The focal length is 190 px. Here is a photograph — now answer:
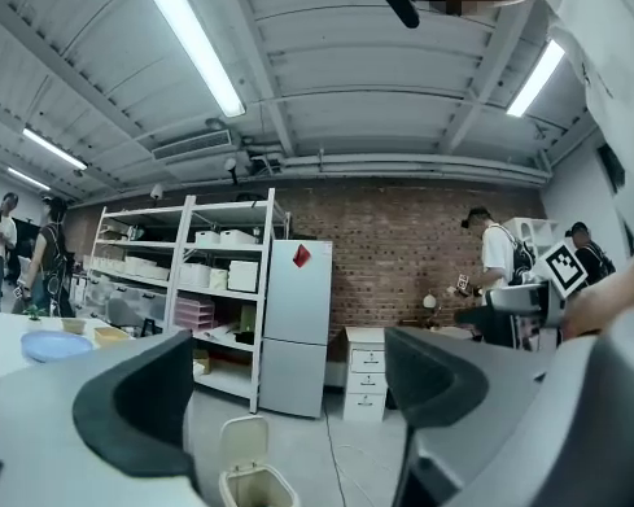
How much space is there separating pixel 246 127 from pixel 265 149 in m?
0.355

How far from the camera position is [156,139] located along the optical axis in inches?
75.55

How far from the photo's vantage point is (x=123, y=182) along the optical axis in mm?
2811

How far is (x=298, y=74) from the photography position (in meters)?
1.356

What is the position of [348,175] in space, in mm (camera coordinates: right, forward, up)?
(407, 2348, 971)

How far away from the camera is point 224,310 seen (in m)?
2.210

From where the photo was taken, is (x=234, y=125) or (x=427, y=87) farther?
(x=234, y=125)

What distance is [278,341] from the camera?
60.84 inches

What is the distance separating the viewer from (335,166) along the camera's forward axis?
7.138 ft

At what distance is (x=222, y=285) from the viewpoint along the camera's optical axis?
170.1 cm

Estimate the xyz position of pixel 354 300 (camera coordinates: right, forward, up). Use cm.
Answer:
(41.9, 216.8, -51.9)

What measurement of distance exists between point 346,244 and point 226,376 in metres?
1.897

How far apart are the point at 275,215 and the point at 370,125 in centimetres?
152.7

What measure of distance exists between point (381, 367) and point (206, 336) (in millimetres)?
1508

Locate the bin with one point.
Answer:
(258, 502)

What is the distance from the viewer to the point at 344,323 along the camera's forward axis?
2129 millimetres

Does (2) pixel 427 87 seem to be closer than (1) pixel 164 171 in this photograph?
Yes

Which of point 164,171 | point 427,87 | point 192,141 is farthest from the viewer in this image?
point 164,171
